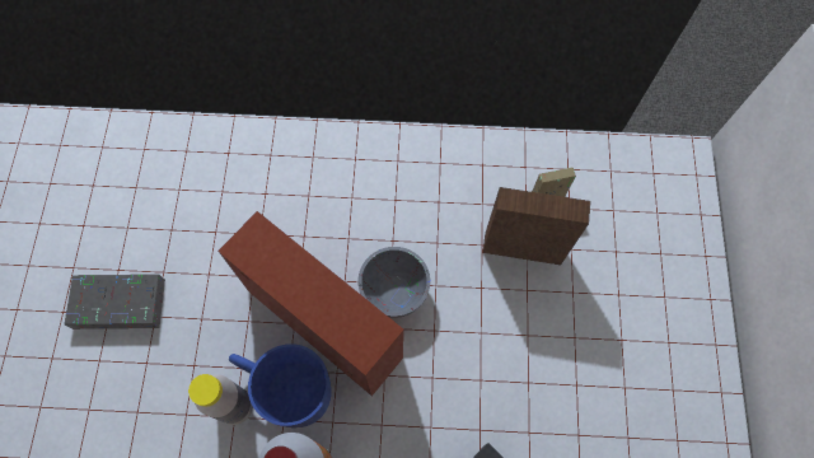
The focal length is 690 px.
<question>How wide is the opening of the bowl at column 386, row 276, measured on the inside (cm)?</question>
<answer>8</answer>
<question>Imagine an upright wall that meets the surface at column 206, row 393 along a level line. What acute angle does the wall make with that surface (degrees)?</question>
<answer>89</answer>
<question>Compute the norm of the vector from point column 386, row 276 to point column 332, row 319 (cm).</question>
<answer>18</answer>
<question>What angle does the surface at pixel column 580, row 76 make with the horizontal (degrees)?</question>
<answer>90</answer>
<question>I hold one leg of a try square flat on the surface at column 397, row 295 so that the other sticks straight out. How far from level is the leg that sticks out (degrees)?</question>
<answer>89</answer>
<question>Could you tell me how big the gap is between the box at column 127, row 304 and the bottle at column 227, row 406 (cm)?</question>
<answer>11</answer>
